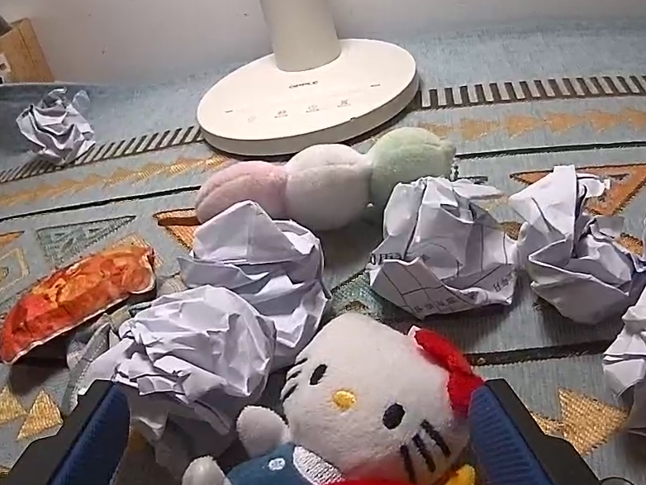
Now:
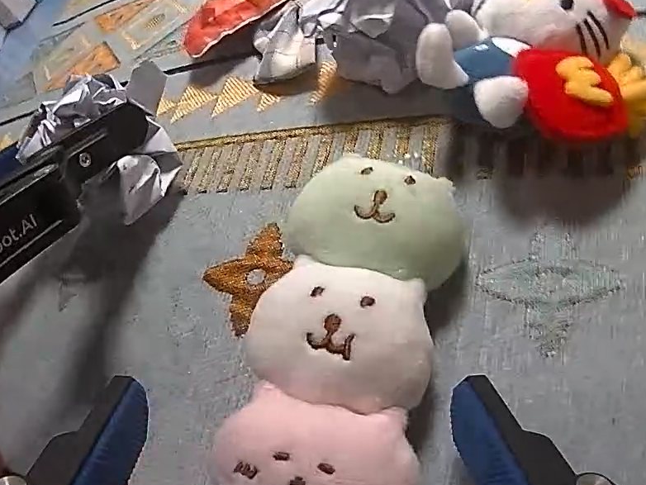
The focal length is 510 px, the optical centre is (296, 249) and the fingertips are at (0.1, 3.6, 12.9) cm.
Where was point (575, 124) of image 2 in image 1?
out of view
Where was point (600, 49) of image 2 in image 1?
[435, 463]
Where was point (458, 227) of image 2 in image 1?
out of view
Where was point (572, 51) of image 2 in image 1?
[391, 481]
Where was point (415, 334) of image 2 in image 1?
out of view
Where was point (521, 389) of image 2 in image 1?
out of view
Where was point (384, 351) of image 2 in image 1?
out of view
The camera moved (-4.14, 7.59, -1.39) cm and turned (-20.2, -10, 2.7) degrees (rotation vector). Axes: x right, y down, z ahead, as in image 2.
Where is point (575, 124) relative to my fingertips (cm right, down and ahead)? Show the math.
In image 1: out of view, so can't triangulate
Estimated depth ~ 12.3 cm
Right of the camera ~ 7.7 cm
Down from the camera ~ -3.5 cm
Offset = (right, down, depth) - fingertips = (7.7, -3.5, 12.3) - (0.1, 3.6, 12.9) = (7.6, -7.1, -0.6) cm
Between the fingers? no
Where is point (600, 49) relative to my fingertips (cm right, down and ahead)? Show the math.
In image 1: (435, 463)
Lens distortion: too large to triangulate
Estimated depth ~ 13.6 cm
Right of the camera ~ 10.0 cm
Down from the camera ~ -6.6 cm
Offset = (right, down, depth) - fingertips = (10.0, -6.6, 13.6) - (0.1, 3.6, 12.9) = (9.9, -10.2, 0.7) cm
Between the fingers? no
